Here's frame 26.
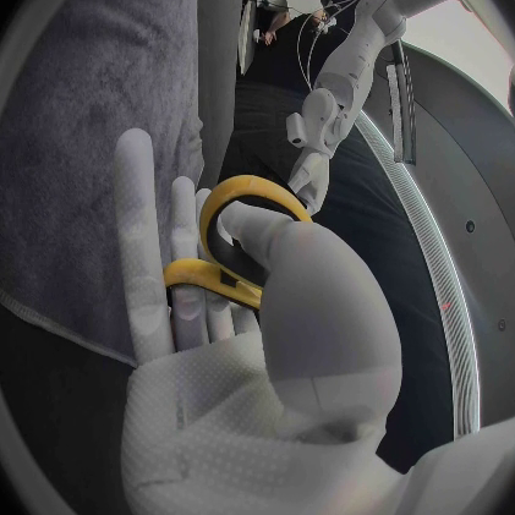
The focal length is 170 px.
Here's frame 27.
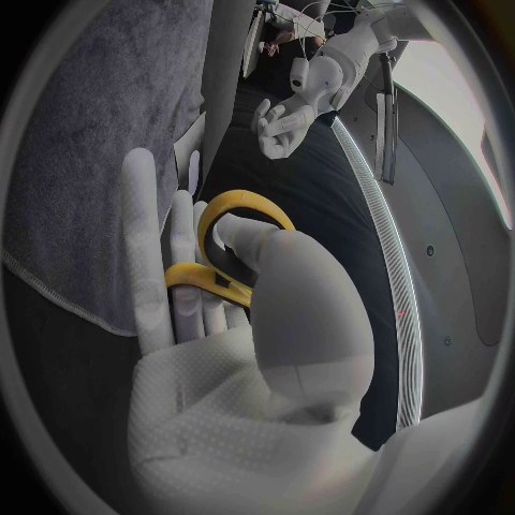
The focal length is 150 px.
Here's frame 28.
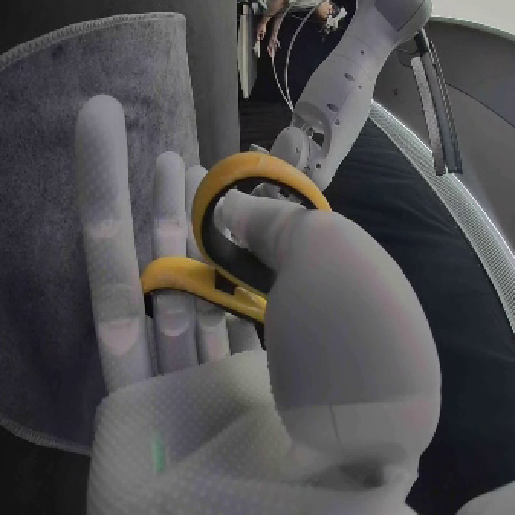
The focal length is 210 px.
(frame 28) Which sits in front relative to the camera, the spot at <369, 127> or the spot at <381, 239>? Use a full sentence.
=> Of the spot at <369, 127> and the spot at <381, 239>, the one in front from the camera's view is the spot at <381, 239>.
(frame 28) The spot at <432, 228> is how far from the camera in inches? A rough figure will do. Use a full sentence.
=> The distance between the lens and the spot at <432, 228> is 43 in.
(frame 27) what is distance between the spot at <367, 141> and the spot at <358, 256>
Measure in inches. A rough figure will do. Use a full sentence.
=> The distance separating the spot at <367, 141> and the spot at <358, 256> is roughly 50 in.
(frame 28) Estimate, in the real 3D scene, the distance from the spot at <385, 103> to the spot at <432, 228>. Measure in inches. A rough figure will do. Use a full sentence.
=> The distance separating the spot at <385, 103> and the spot at <432, 228> is roughly 56 in.
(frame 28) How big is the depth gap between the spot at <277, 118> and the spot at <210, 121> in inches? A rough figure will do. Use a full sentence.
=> With the spot at <210, 121> set to zero depth, the spot at <277, 118> sits at 63 in.
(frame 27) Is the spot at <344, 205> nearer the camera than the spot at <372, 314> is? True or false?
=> False.
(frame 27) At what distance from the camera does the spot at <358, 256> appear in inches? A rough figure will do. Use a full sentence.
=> The range from the camera to the spot at <358, 256> is 41 in.
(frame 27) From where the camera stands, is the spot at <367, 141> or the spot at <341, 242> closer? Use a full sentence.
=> Of the spot at <367, 141> and the spot at <341, 242>, the shallower in depth is the spot at <341, 242>.
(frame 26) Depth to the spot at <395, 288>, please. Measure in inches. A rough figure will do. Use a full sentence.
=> The spot at <395, 288> appears at a camera distance of 34 in.
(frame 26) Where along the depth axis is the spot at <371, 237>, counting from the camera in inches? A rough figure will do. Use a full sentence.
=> The spot at <371, 237> is at a depth of 39 in.
